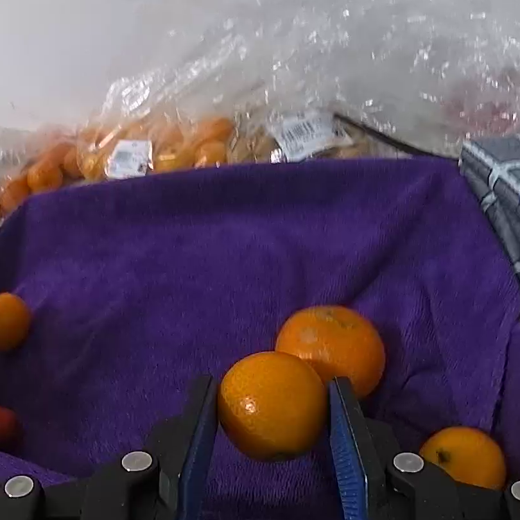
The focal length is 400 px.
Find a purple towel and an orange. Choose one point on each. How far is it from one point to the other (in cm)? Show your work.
Purple towel: pixel (149, 282), depth ≈ 22.6 cm
Orange: pixel (338, 341), depth ≈ 13.8 cm
Difference across the image ≈ 9.9 cm
Depth difference = 22.6 - 13.8 = 8.8 cm
Distance = √(difference across the image² + depth difference²) = √(9.9² + 8.8²) = 13.2 cm
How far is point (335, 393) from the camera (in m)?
0.11
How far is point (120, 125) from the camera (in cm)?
34.5
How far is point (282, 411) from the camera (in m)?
0.10
